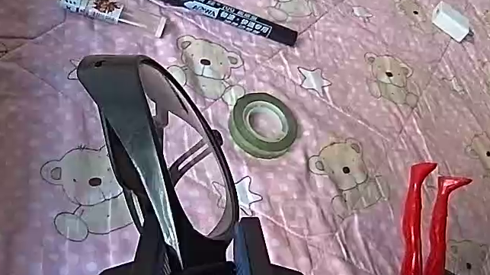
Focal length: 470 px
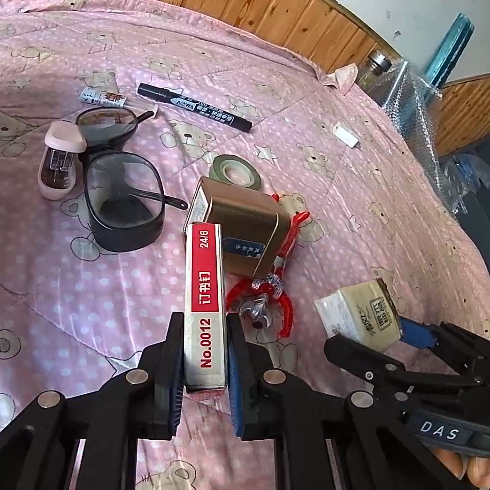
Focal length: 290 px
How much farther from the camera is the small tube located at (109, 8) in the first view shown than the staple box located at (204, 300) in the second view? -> 232mm
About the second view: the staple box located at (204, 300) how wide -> around 14mm
